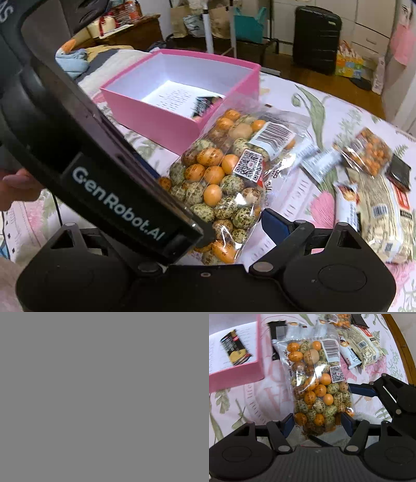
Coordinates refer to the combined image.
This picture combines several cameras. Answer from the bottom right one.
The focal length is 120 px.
Compute the depth of the black packet at (358, 319) in camera coordinates. Spell it out.
three hundred thirty-six millimetres
Give me the depth of the flowered tablecloth at (238, 410). Spell it out.
two hundred forty-four millimetres
For the log: distance between the large pale bag at (364, 344) and the flowered tablecloth at (238, 410)? Spell it out.
three hundred ninety-five millimetres
Camera distance of the spot at (346, 425)? Spell it out.
one hundred seventeen millimetres
How far does the camera sit from the white bar at (351, 357)? Spell it out.
three hundred seven millimetres
Say whether the large pale bag at (364, 344) sits closer to the lens than the open pink box at (238, 374) does.
no
What's the 3D distance the spot at (281, 436) to the white bar at (351, 357)? Spell it out.
three hundred two millimetres
